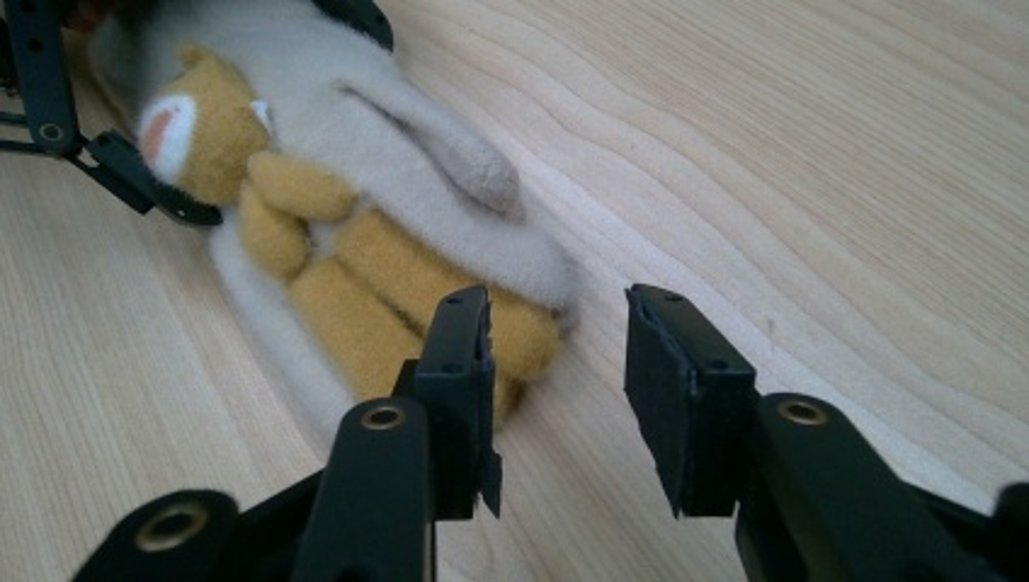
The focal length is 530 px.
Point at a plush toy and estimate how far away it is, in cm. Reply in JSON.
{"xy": [365, 190], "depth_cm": 14.8}
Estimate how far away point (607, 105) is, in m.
0.194
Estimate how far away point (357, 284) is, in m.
0.151
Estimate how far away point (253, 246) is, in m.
0.149
